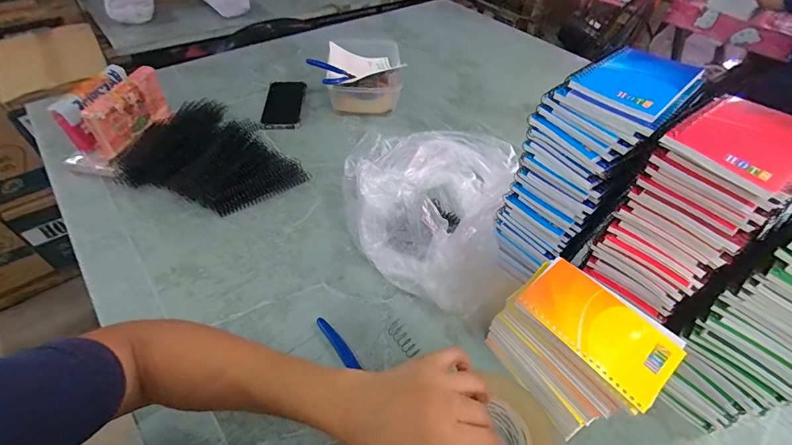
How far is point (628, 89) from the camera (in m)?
0.363
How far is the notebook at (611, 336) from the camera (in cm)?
34.5
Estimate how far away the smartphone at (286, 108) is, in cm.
79.6
